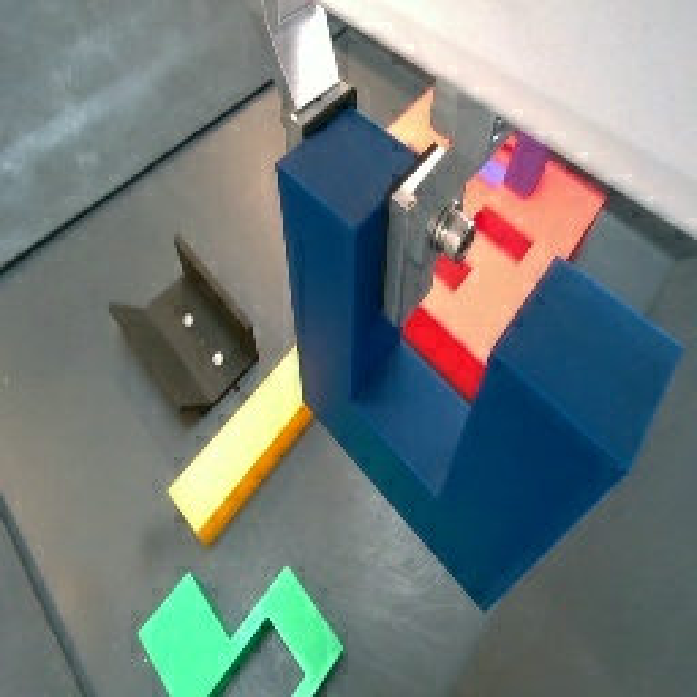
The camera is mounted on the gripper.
[INFO] lens-to-point (134, 181) distance: 538 mm.
[INFO] lens-to-point (132, 466) distance: 384 mm.
[INFO] lens-to-point (230, 197) distance: 528 mm.
[INFO] lens-to-point (573, 505) distance: 94 mm.
[INFO] lens-to-point (545, 641) distance: 296 mm.
[INFO] lens-to-point (270, 230) distance: 507 mm.
[INFO] depth of point (167, 58): 550 mm.
